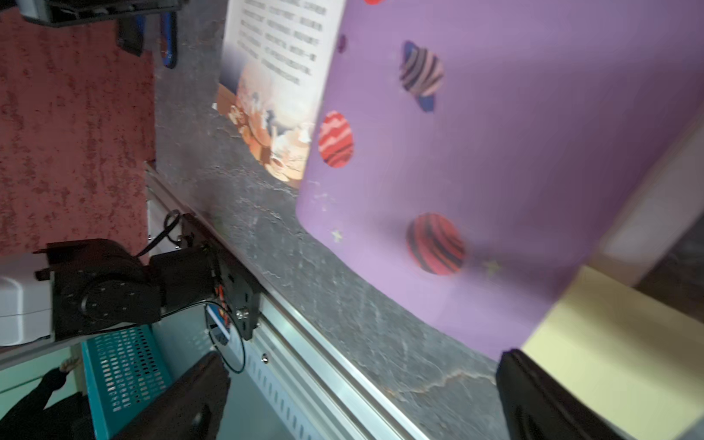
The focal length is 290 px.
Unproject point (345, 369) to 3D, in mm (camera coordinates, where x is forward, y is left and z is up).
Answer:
(243, 5, -113)

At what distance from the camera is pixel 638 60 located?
86 mm

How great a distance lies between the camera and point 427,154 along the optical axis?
13.2 cm

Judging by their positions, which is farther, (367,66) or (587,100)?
(367,66)

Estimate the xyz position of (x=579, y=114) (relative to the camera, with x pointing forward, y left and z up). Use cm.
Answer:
(9.9, -8.1, 3.5)

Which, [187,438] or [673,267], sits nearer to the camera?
[187,438]

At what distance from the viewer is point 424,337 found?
0.186 meters

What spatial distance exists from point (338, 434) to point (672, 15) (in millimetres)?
305

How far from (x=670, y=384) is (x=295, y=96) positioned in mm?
233

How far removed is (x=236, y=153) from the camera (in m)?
0.314

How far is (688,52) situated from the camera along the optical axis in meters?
0.081

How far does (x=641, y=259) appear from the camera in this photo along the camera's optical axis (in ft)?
0.362

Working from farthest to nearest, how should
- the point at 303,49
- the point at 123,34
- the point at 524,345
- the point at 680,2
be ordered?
the point at 123,34
the point at 303,49
the point at 524,345
the point at 680,2

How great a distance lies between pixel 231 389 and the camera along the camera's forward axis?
0.413 m

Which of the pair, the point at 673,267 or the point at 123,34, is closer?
the point at 673,267

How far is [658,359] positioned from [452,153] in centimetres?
10.8

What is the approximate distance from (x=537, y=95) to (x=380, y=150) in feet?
0.226

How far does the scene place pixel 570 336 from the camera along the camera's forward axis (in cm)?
13.0

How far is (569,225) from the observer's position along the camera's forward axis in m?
0.115

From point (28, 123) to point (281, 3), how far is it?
1.608ft

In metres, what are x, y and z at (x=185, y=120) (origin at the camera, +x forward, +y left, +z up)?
(0.395, 0.226, 0.127)

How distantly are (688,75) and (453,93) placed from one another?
0.228 feet

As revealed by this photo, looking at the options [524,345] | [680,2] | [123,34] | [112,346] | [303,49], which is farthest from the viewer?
[112,346]
